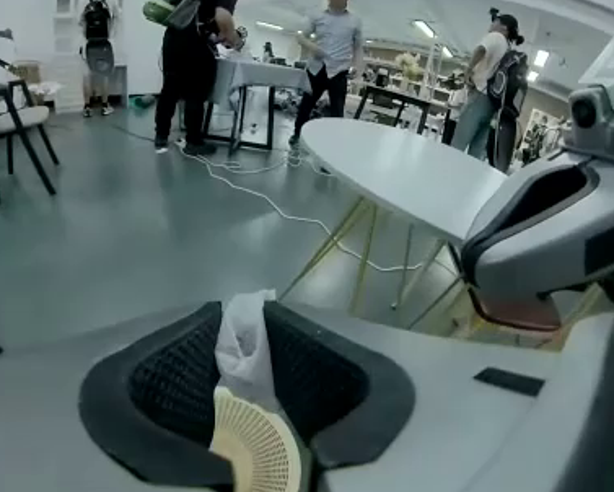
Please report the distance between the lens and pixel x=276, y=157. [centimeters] 211.5 centimeters.
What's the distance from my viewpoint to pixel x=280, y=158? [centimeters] 210.1 centimeters.
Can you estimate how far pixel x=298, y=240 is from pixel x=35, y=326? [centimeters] 118.8 centimeters.
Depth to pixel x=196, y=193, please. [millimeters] 1371 millimeters.
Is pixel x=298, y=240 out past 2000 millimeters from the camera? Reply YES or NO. NO.
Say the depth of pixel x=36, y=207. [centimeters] 81.7 centimeters.
